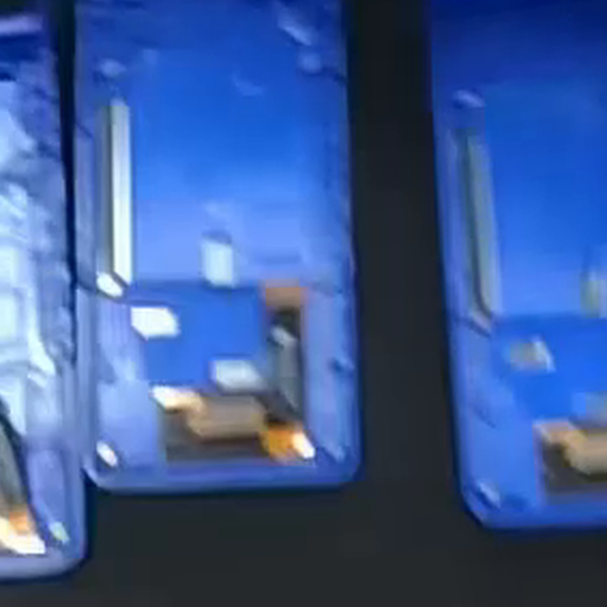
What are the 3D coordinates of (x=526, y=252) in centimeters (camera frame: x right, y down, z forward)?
(6.7, -1.5, 41.7)

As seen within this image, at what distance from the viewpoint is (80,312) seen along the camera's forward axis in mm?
406

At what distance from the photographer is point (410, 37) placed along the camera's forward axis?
427mm

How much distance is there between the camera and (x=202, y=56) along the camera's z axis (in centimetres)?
43.0

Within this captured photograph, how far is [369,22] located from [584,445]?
5.69 inches

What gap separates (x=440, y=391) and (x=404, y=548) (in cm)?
4.9

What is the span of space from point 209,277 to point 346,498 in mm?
79

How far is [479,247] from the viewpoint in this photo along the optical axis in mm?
417

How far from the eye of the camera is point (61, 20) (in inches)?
16.57

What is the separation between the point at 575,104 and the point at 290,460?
139mm

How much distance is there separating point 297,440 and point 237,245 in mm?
63

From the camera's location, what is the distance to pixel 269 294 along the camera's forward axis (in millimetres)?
408

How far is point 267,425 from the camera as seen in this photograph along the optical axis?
0.401 meters

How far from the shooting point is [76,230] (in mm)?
411

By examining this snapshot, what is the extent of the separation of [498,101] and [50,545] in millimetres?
191

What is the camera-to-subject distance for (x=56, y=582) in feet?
1.292

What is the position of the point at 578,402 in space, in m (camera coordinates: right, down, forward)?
(0.081, 0.029, 0.406)

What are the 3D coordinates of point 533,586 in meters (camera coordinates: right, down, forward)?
(0.068, 0.085, 0.407)
